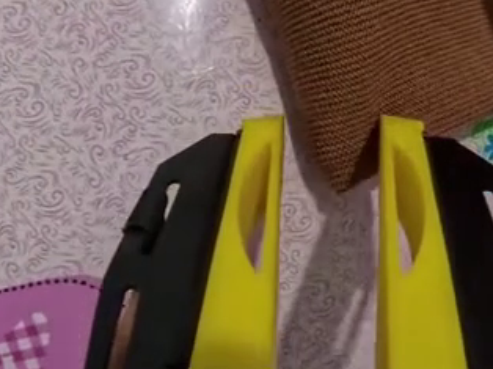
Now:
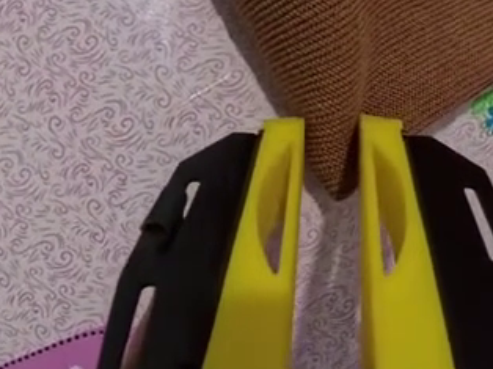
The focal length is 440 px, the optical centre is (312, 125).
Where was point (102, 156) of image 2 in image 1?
[117, 104]
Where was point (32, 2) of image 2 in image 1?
out of view
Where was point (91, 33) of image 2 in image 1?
out of view
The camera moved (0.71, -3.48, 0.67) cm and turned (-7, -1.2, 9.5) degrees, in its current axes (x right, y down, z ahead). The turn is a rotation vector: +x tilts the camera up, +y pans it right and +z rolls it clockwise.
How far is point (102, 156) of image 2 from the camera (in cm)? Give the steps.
Same point in image 1: (117, 104)
Lens distortion: too large to triangulate
Depth ≈ 20.1 cm
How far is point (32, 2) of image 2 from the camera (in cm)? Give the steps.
Same point in image 1: out of view, so can't triangulate
Depth ≈ 19.5 cm
